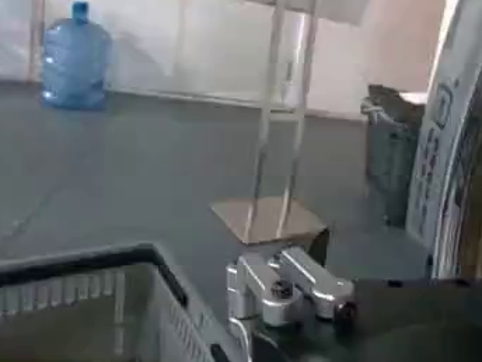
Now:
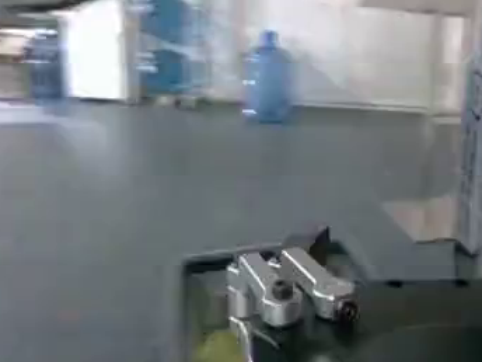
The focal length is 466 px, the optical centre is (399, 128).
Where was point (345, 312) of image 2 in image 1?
on the gripper
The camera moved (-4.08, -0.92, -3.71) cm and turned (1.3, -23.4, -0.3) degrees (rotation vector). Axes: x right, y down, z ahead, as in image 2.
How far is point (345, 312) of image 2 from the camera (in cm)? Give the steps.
Same point in image 1: it moves with the camera, so can't triangulate
Depth ≈ 12.8 cm
